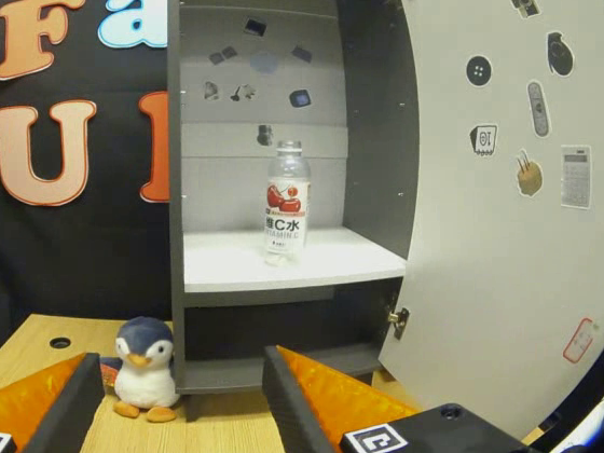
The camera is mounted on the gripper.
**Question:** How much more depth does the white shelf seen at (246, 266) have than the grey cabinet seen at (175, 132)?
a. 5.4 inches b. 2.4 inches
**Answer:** a

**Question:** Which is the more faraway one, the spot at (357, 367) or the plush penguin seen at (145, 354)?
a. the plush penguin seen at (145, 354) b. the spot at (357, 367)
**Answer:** b

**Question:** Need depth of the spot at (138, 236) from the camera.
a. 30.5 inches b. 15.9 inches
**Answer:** a

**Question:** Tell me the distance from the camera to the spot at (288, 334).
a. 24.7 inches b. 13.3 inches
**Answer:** a

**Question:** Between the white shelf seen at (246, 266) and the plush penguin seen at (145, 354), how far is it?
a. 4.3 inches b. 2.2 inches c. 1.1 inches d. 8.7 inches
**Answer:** d

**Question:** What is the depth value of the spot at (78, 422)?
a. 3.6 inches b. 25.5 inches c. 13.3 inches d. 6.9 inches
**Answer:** a

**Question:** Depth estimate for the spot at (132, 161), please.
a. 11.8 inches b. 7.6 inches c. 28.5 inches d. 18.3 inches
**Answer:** c

